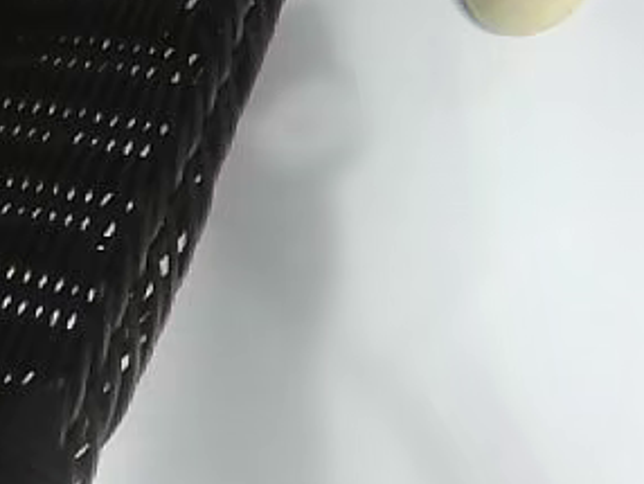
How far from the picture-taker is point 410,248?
0.460m

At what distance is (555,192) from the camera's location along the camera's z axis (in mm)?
513

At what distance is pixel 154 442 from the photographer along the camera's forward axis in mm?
393

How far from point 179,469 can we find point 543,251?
196 millimetres

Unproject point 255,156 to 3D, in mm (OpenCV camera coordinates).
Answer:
(-23, -31, 417)

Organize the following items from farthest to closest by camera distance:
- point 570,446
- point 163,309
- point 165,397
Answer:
point 570,446
point 165,397
point 163,309

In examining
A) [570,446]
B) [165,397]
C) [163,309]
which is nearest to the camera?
[163,309]

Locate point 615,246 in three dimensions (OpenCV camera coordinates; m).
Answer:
(0.139, 0.002, 0.543)

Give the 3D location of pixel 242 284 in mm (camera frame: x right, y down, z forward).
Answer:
(-28, 15, 413)

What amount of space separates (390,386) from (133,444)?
108 mm

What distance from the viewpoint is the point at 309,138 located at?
0.430 meters

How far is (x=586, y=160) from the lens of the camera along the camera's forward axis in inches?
20.80

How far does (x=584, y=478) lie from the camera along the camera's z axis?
531 mm

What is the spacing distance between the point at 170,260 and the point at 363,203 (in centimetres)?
18.6

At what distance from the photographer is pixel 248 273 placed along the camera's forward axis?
1.361ft

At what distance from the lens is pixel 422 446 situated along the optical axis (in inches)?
18.25

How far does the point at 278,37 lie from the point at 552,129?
0.500ft

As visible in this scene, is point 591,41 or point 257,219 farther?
point 591,41

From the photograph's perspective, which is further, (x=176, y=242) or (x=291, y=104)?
(x=291, y=104)

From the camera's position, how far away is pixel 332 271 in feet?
1.431

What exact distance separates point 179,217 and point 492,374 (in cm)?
25.1

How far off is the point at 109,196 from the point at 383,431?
0.670 ft
